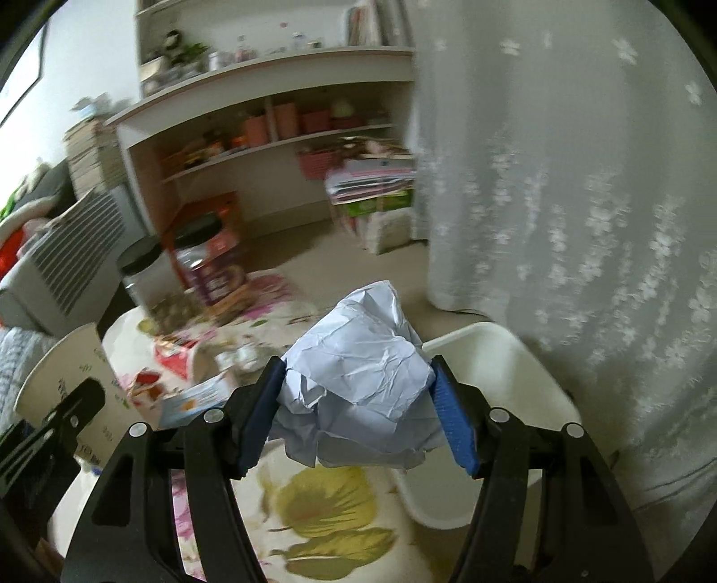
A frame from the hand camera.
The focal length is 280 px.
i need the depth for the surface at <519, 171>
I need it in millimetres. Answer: about 428 millimetres
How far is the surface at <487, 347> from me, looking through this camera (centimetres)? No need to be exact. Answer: about 37 centimetres
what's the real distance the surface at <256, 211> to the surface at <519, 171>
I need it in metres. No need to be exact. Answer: about 1.11 metres
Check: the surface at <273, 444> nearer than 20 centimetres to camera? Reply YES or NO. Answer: NO
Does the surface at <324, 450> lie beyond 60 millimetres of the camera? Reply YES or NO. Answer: YES
